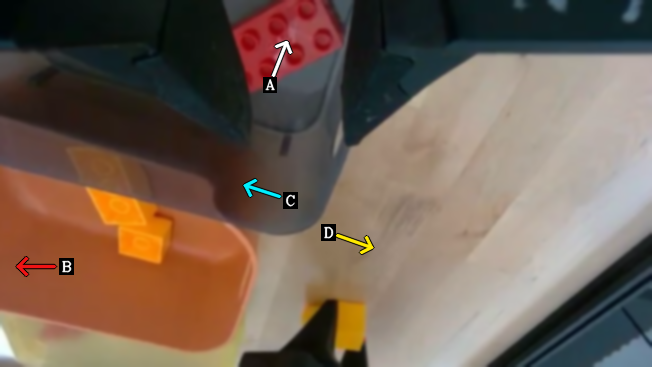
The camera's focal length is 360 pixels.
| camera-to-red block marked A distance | 18 cm. |
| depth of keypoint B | 26 cm. |
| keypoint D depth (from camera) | 30 cm. |
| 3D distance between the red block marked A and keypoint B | 25 cm. |
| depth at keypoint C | 20 cm. |
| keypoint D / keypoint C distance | 14 cm. |
